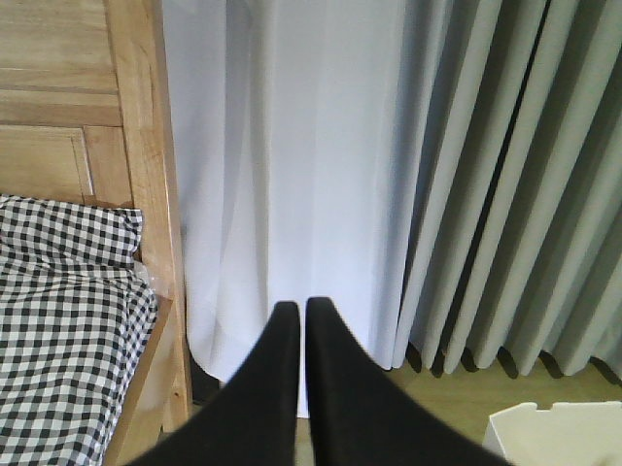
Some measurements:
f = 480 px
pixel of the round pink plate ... can't see any round pink plate
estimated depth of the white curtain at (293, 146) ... 87 cm
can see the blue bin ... no
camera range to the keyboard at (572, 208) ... not in the image
